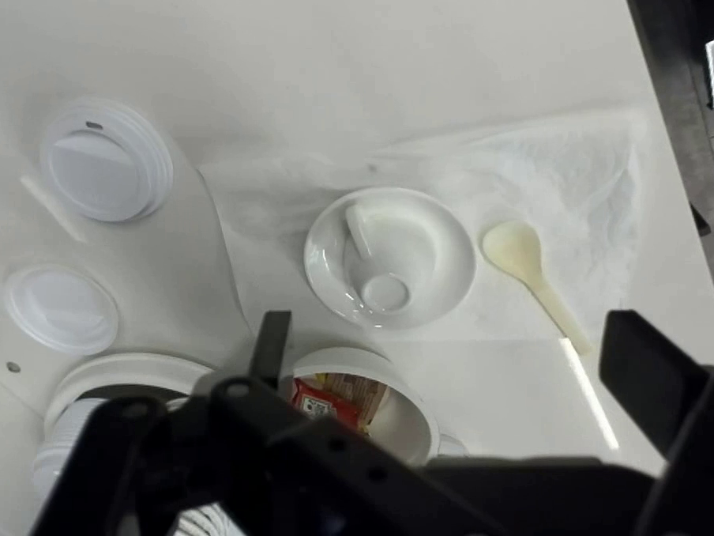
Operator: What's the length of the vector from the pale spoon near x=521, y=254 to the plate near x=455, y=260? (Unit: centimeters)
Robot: 4.5
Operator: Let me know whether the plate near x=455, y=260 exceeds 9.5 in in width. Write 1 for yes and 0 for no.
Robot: 0
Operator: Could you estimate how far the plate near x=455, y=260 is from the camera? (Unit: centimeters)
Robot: 39.7
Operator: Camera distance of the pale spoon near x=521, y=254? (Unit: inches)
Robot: 15.5
